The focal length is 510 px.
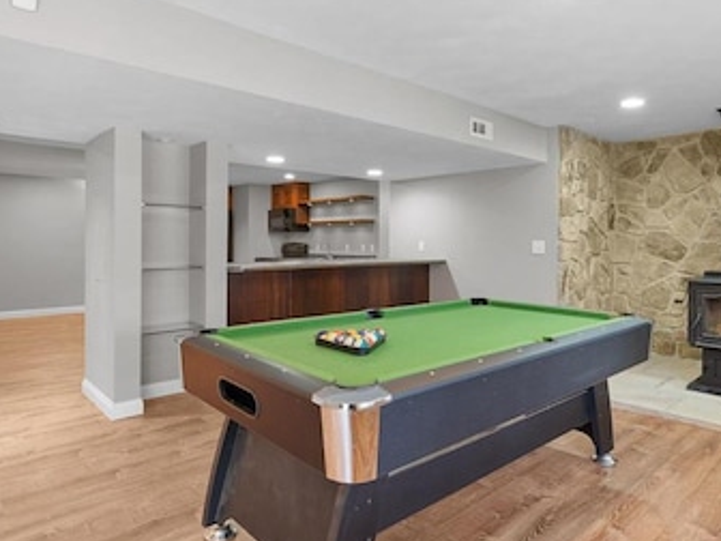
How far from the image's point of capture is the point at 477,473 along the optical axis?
210cm

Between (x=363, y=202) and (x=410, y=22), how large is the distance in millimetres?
5468

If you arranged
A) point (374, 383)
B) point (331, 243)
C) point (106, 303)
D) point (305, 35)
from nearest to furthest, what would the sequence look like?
1. point (374, 383)
2. point (305, 35)
3. point (106, 303)
4. point (331, 243)

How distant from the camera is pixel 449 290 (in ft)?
19.4

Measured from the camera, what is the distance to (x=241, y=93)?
2.66 meters

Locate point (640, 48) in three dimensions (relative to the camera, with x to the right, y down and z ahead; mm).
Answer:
(1562, -1238, 2634)

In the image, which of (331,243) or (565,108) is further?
(331,243)

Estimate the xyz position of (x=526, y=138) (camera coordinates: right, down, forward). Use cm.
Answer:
(154, -122, 447)

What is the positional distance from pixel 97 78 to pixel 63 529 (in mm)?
2024

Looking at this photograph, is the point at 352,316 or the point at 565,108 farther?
the point at 565,108

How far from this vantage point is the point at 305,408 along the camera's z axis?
58.8 inches

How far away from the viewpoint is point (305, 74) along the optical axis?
9.23ft

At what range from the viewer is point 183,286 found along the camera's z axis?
425cm

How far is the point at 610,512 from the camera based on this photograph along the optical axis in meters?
2.33

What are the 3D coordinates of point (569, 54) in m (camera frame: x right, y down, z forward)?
(1.22, -1.25, 2.77)

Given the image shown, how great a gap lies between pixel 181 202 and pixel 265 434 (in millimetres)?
2934

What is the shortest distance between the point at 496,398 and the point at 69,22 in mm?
2225

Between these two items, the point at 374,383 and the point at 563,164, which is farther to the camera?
the point at 563,164

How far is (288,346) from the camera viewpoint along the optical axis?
7.30 ft

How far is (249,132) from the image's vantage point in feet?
12.1

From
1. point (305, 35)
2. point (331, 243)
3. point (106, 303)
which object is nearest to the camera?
point (305, 35)

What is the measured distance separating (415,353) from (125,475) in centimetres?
178

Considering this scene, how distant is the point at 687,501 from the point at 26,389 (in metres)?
4.69
